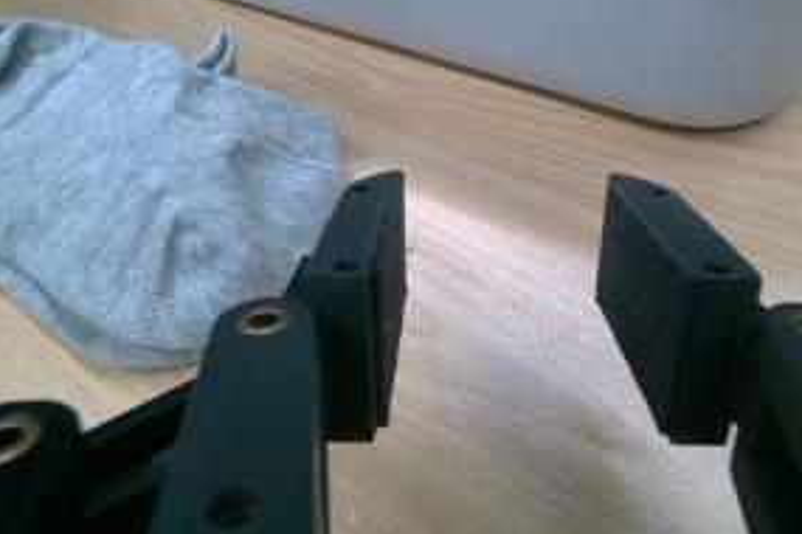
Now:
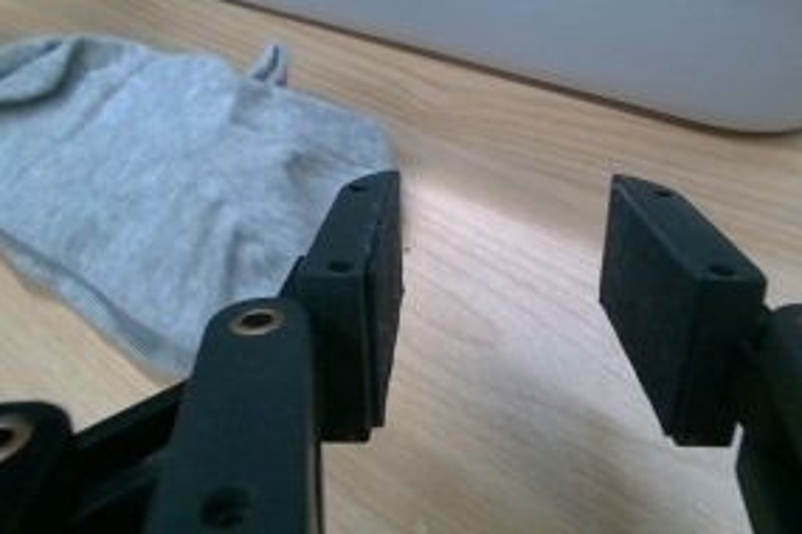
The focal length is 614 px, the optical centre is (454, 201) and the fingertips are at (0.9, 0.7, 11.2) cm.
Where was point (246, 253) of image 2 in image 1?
[186, 242]
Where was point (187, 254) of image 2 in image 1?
[125, 243]
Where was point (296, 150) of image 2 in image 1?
[239, 139]
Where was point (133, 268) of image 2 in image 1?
[71, 257]
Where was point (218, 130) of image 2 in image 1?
[162, 119]
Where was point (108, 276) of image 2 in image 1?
[46, 266]
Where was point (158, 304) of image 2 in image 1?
[94, 294]
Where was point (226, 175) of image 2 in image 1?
[169, 164]
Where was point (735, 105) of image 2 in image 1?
[682, 102]
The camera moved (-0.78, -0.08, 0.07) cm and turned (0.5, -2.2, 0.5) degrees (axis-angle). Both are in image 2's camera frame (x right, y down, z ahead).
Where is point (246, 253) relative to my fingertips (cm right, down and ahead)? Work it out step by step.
In image 1: (186, 242)
Lens distortion: small
Without the rotation = (186, 242) rotated by (-0.5, 2.2, -0.5) degrees = (214, 249)
Disparity in x = 214 − 246 = -32 px
Pixels from centre = 214 − 454 = -240 px
Depth = (focal length × move right − pixels from centre × move ahead) ÷ disparity = (614 × (-0.78) − (-240) × 0.07) ÷ (-32) = (-478.92 − (-16.8)) ÷ (-32) = -462.12 ÷ (-32) = 14.4 cm
Right of the camera = (x − centre x) × depth ÷ focal length = (246 − 454) × 14.4 ÷ 614 = -4.9 cm
Down from the camera = (y − centre y) × depth ÷ focal length = (253 − 201) × 14.4 ÷ 614 = 1.2 cm
From the fingertips = (right, down, depth) − fingertips = (-4.9, 1.2, 14.4) − (0.9, 0.7, 11.2) = (-5.8, 0.5, 3.2) cm
Between the fingers? no
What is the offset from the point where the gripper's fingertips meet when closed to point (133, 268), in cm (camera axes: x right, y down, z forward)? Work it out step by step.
In image 1: (71, 257)
Lens distortion: small
Without the rotation = (71, 257) rotated by (-0.5, 2.2, -0.5) degrees = (103, 264)
Disparity in x = 103 − 133 = -30 px
Pixels from centre = 103 − 454 = -351 px
Depth = (focal length × move right − pixels from centre × move ahead) ÷ disparity = (614 × (-0.78) − (-351) × 0.07) ÷ (-30) = (-478.92 − (-24.57)) ÷ (-30) = -454.35 ÷ (-30) = 15.1 cm
Right of the camera = (x − centre x) × depth ÷ focal length = (133 − 454) × 15.1 ÷ 614 = -7.9 cm
Down from the camera = (y − centre y) × depth ÷ focal length = (268 − 201) × 15.1 ÷ 614 = 1.6 cm
From the fingertips = (right, down, depth) − fingertips = (-7.9, 1.6, 15.1) − (0.9, 0.7, 11.2) = (-8.8, 0.9, 3.9) cm
Between the fingers? no
